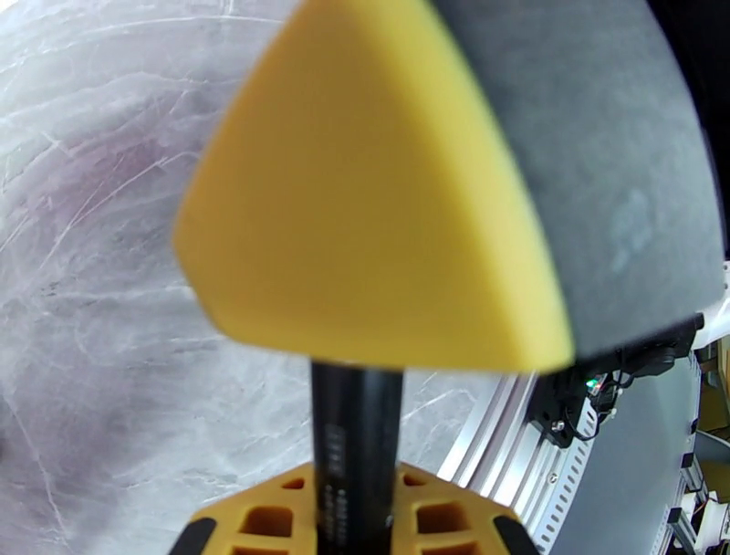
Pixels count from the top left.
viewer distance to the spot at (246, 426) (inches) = 8.1
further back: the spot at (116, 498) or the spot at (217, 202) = spot at (116, 498)
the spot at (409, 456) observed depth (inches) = 9.4
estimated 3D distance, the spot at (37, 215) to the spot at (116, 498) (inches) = 7.3
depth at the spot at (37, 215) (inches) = 7.1
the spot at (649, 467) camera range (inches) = 14.5
